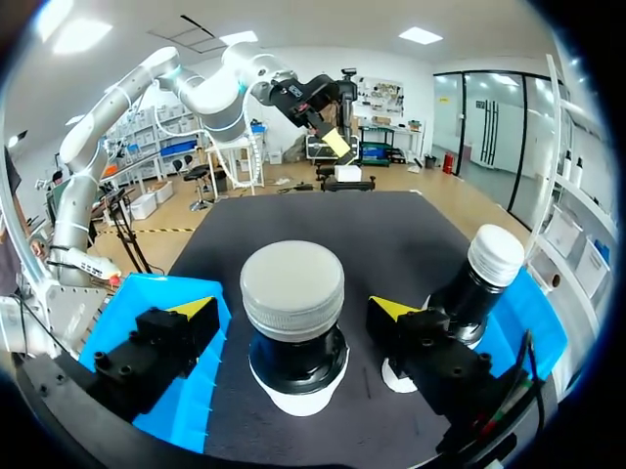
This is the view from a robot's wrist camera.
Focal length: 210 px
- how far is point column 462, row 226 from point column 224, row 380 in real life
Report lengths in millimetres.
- about 2542 millimetres
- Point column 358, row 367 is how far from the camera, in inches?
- about 7.9 inches
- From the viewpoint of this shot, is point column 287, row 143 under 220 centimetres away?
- no
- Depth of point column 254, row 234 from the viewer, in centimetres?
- about 45.4 centimetres
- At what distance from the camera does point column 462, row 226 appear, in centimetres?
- about 183.9 centimetres
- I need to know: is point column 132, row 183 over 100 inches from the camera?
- yes
